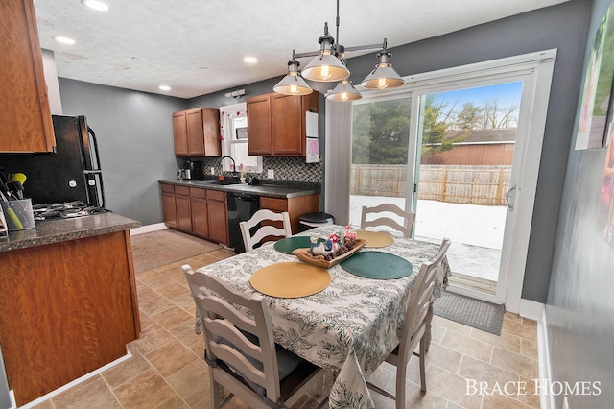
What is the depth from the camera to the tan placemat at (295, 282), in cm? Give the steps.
Edges: (249, 281), (331, 279)
Real size parallel to the image plane ≈ 39.2 cm
Size in pixels = √((331 − 249)² + (281 − 279)²) = 82 px
Focal length ≈ 270 px
Depth = focal length × real size / size in pixels = 270 × 39.2 / 82 = 129.1 cm
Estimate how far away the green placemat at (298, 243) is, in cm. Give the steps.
Edges: (275, 250), (323, 238)
Real size parallel to the image plane ≈ 33.2 cm
Size in pixels = √((323 − 275)² + (250 − 238)²) = 49 px
Depth = focal length × real size / size in pixels = 270 × 33.2 / 49 = 182.9 cm
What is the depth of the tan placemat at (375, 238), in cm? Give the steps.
Edges: (358, 238), (394, 241)
Real size parallel to the image plane ≈ 26.2 cm
Size in pixels = √((394 − 358)² + (241 − 238)²) = 36 px
Depth = focal length × real size / size in pixels = 270 × 26.2 / 36 = 196.5 cm
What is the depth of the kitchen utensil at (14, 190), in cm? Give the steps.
Edges: (5, 187), (23, 187)
Real size parallel to the image plane ≈ 11.1 cm
Size in pixels = 23 − 5 = 18 px
Depth = focal length × real size / size in pixels = 270 × 11.1 / 18 = 166.5 cm
